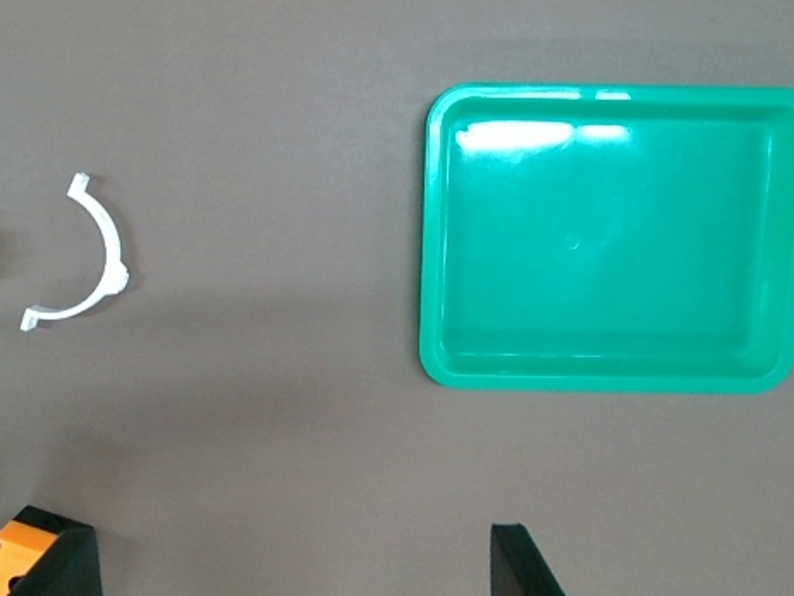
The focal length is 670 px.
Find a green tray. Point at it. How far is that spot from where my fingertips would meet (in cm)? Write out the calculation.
Where the fingertips would meet: pixel (295, 538), depth ≈ 16.4 cm
Green tray: pixel (616, 229), depth ≈ 59.5 cm
Ahead = object depth − fingertip depth = 59.5 − 16.4 = 43.1 cm
Right of the fingertips ≈ 25.9 cm
Down from the fingertips ≈ -12.0 cm
Total distance = √(ahead² + right² + down²) = √(43.1² + 25.9² + (-12.0)²) = 51.7 cm
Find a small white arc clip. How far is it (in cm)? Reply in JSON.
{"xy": [116, 275], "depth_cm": 59.6}
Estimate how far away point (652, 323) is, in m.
0.607
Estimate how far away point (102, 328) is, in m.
0.621
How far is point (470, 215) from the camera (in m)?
0.596
